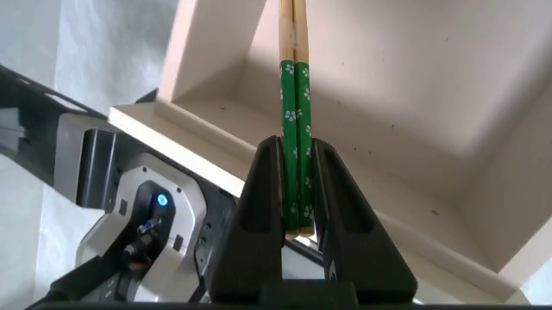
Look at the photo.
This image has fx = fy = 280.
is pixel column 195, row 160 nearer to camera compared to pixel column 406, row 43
yes
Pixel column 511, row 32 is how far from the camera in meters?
0.292 m
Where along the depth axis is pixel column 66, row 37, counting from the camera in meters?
0.981 m
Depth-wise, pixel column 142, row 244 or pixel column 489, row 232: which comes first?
pixel column 489, row 232
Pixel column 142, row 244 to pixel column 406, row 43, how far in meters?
0.388 m
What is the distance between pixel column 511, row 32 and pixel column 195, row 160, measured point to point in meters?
0.345 m
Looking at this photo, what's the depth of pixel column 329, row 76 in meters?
0.359 m
